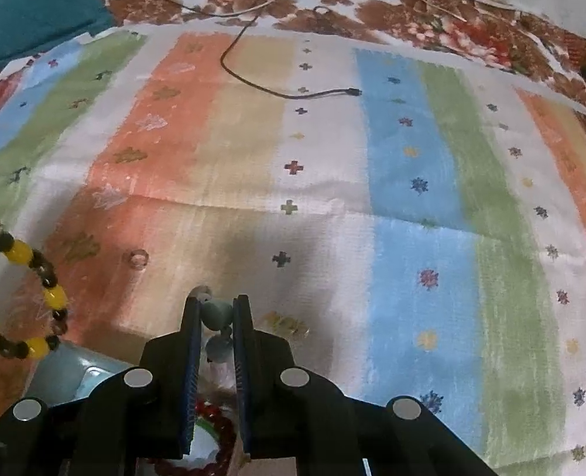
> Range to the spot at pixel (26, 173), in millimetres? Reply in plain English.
Seen from the camera, the spot at pixel (26, 173) lies at a depth of 351 mm.
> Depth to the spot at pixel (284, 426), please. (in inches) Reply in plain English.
From the viewpoint of this photo, the spot at pixel (284, 426) is 2.8 in away.
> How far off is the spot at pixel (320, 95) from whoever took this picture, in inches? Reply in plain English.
The depth of the spot at pixel (320, 95) is 18.6 in.
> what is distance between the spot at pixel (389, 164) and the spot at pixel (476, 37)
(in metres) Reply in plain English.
The distance from the spot at pixel (389, 164) to the spot at pixel (476, 37) is 0.545 m.
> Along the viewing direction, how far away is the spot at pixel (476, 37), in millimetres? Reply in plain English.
The spot at pixel (476, 37) sits 652 mm from the camera.
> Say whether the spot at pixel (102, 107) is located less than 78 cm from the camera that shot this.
Yep.
